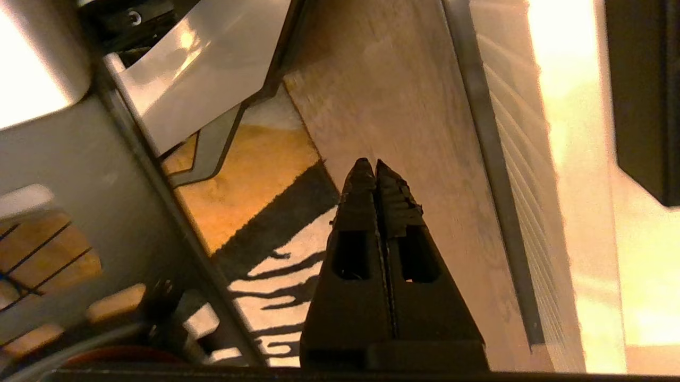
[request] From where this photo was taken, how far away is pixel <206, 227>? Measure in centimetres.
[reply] 72.9 centimeters.
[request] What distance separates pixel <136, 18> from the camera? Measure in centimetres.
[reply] 28.8 centimeters.
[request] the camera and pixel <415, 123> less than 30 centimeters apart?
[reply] No.
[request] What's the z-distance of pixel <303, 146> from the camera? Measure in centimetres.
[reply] 60.4 centimeters.
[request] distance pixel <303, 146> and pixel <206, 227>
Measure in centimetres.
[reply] 29.6 centimeters.
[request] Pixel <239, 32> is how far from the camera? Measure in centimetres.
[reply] 28.5 centimeters.
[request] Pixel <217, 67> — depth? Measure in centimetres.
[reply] 30.2 centimeters.
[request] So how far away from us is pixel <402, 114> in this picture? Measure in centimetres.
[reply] 54.7 centimeters.
